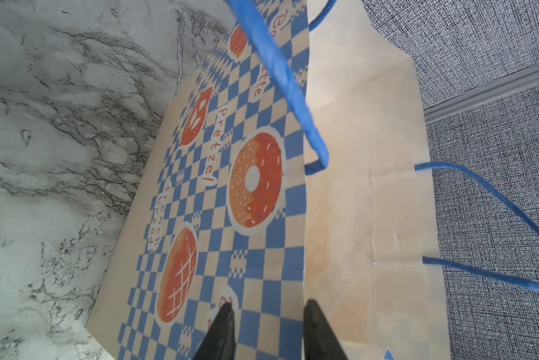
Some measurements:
Q: Does the end effector need a leftward or rightward shift to align with the paper bag at column 220, row 237?
A: Left.
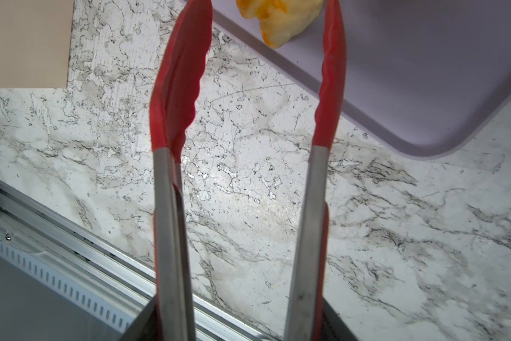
Q: Does the end effector need a leftward or rightward shift to align with the lilac tray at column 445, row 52?
A: Right.
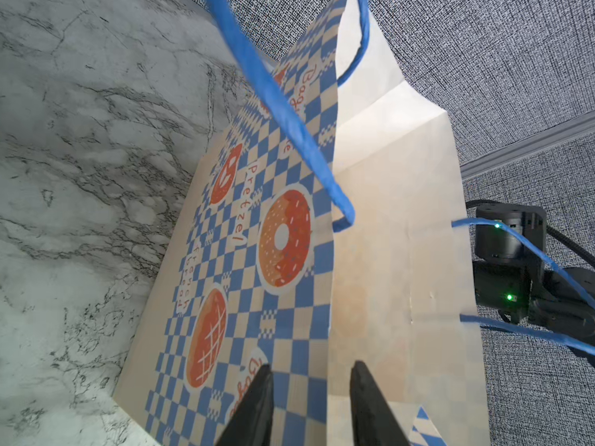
Q: Does the end effector need a leftward or rightward shift to align with the paper bag at column 245, row 306?
A: Left.
